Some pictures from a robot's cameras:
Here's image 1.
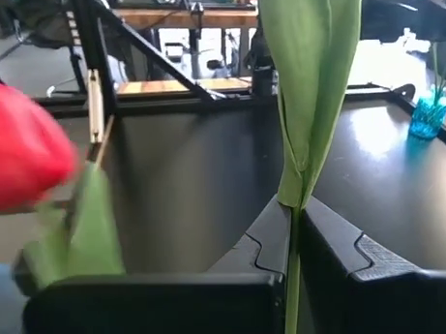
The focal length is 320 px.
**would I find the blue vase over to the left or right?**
right

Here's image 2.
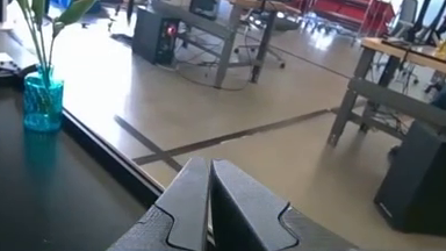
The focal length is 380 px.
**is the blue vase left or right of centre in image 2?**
left

